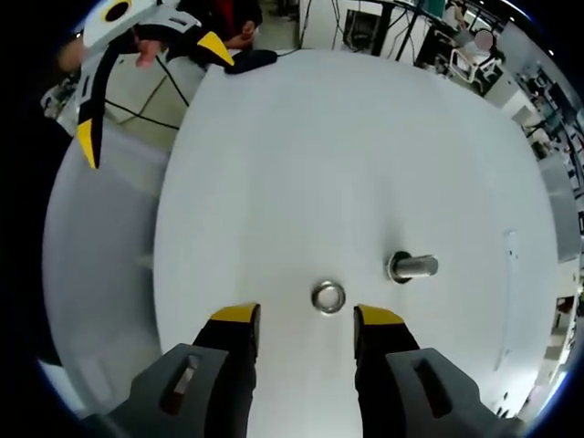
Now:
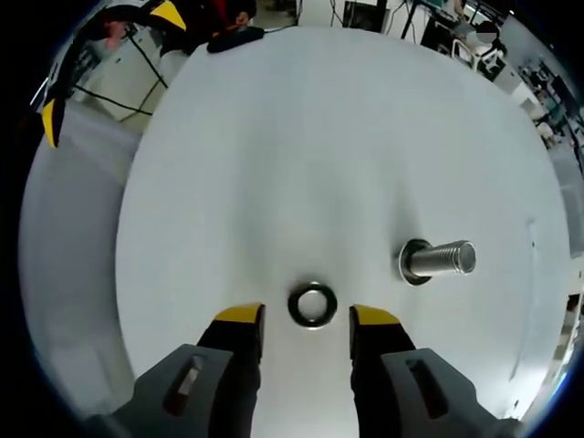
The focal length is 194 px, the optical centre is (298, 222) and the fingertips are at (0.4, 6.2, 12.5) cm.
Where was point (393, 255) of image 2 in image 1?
[384, 262]
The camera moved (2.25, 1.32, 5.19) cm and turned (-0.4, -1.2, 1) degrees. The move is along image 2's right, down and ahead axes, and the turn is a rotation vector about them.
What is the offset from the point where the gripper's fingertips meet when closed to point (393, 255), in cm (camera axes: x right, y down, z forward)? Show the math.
Match in image 1: (384, 262)
Lens distortion: small
With the camera's turn undone = (384, 262) rotated by (0.4, 1.2, -1) degrees = (389, 259)
Disparity in x = 389 − 393 = -4 px, too small to triangulate
Depth by eye ≈ 13.5 cm
Right of the camera ≈ 7.3 cm
Down from the camera ≈ 2.5 cm
Offset = (right, down, depth) − fingertips = (7.3, 2.5, 13.5) − (0.4, 6.2, 12.5) = (6.9, -3.7, 1.0) cm
Is that point where the fingertips would close? no
